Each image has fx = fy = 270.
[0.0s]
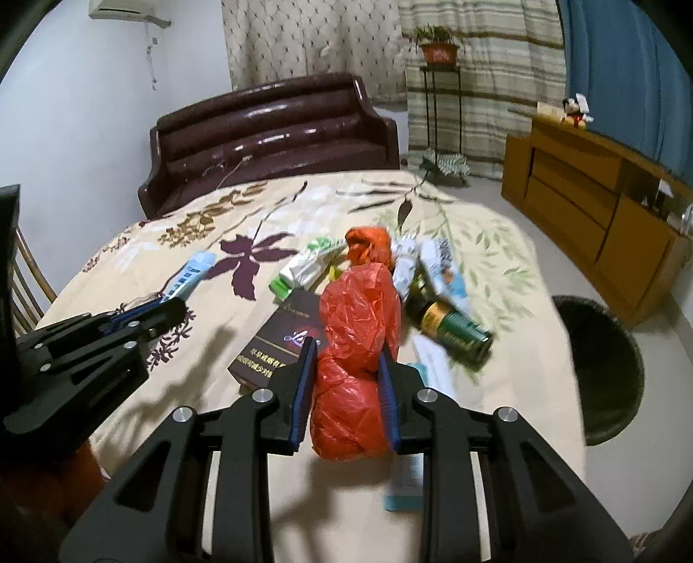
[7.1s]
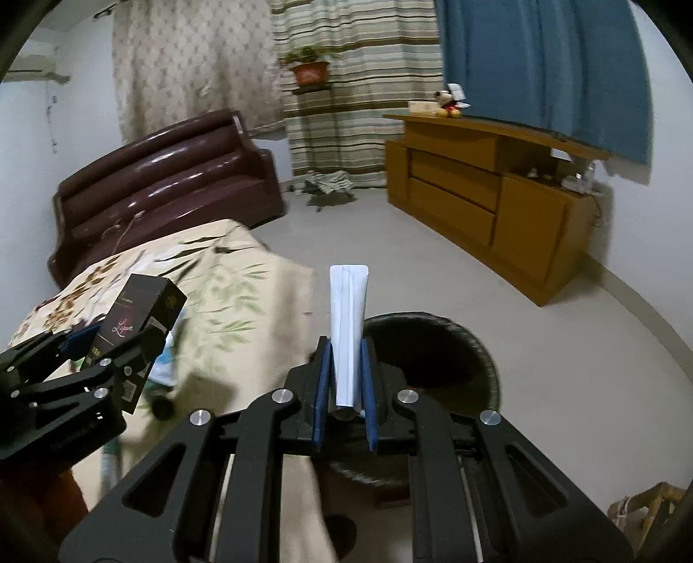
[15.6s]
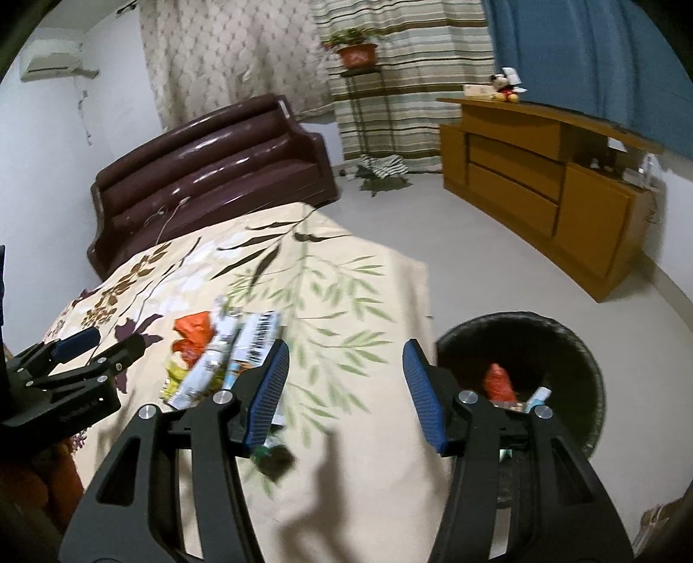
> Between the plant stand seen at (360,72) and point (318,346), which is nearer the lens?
Point (318,346).
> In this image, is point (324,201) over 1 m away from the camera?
Yes.
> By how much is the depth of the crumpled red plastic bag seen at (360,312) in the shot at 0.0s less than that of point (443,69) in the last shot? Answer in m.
1.294 m.
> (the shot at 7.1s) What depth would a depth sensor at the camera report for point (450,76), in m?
1.319 m.
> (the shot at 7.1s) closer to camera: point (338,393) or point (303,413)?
Point (303,413).
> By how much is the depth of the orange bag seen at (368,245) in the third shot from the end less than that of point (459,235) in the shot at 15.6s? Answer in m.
1.072 m.
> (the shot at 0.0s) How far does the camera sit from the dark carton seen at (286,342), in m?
0.174 m.
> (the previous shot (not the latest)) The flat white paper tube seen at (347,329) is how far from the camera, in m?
0.125 m.
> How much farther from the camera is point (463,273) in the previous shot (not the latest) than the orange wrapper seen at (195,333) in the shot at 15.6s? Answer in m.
1.006 m.
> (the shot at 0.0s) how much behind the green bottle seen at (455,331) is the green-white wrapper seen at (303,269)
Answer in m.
0.067 m.
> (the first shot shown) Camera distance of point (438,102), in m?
1.683 m.
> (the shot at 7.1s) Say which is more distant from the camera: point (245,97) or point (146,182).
Point (245,97).
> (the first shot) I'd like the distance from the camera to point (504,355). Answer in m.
0.162 m.
